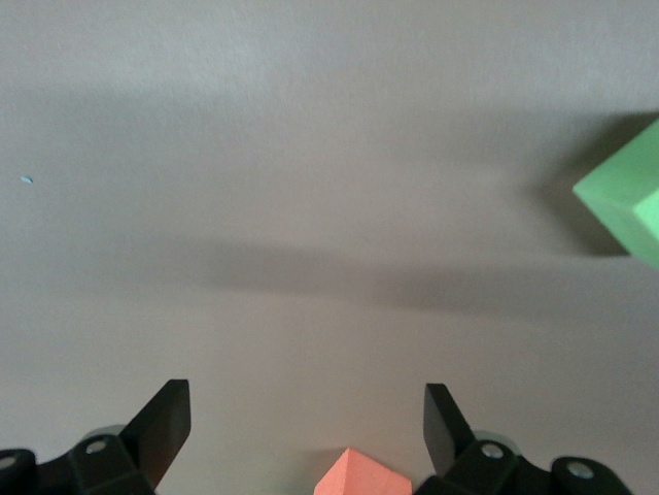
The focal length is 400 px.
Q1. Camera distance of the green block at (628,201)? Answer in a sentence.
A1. The green block at (628,201) appears at a camera distance of 0.184 metres.

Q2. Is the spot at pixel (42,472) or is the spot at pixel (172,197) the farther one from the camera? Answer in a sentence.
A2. Out of the spot at pixel (42,472) and the spot at pixel (172,197), the one further from the camera is the spot at pixel (172,197).

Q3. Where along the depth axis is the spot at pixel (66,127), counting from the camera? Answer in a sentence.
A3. The range from the camera to the spot at pixel (66,127) is 0.264 metres.

